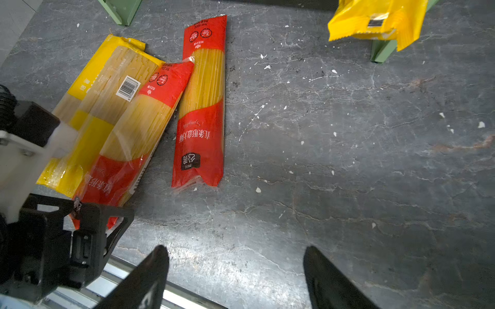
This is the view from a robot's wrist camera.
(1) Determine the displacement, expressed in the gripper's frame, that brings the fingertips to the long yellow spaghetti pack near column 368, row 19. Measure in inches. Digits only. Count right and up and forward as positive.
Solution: 4.1, 4.6, 4.3
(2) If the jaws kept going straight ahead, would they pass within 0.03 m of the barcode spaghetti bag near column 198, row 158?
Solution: no
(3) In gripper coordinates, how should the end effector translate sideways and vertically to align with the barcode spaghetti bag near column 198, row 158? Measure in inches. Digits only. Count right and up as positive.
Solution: -2.3, -1.0
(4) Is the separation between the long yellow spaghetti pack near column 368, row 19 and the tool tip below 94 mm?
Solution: no
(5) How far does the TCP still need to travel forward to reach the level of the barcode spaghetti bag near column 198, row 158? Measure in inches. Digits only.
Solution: 6.0
